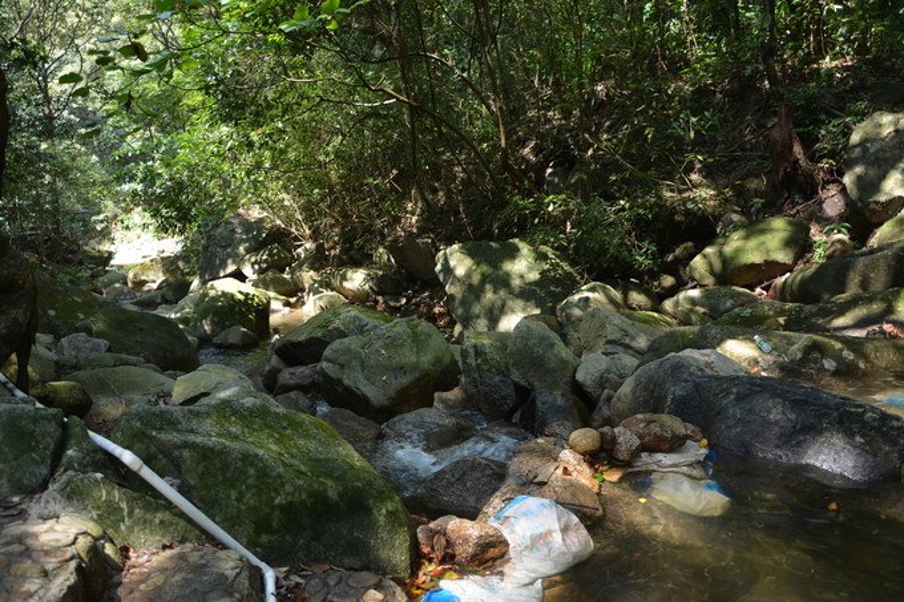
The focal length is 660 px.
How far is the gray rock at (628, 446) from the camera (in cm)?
460.5
